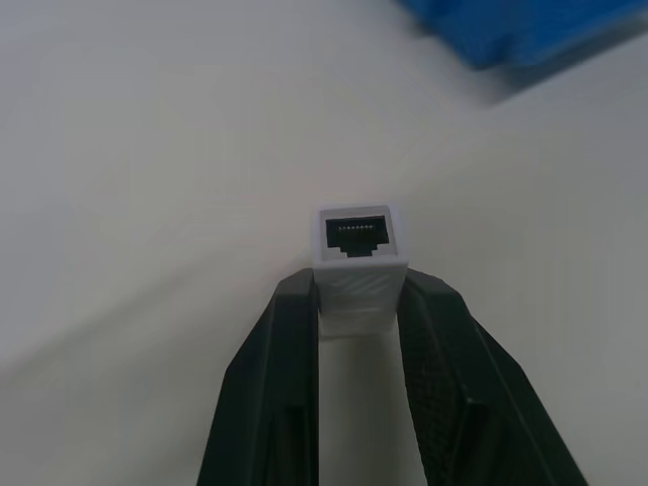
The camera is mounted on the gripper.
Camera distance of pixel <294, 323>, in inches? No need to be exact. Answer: 3 in
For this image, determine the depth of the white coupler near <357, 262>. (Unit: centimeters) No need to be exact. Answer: 8 cm
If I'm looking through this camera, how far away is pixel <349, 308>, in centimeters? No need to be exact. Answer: 10 cm
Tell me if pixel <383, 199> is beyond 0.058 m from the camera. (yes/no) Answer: Yes
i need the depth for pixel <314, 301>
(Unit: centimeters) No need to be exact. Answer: 8 cm
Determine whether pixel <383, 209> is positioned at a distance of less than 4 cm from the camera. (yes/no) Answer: No
